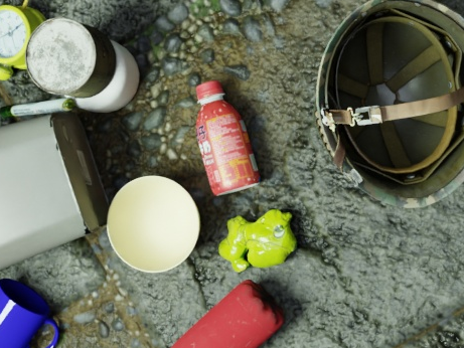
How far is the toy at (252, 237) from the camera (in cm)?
114.5
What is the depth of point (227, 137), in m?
1.11
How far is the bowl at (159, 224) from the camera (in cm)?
115.9
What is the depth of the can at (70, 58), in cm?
111.2
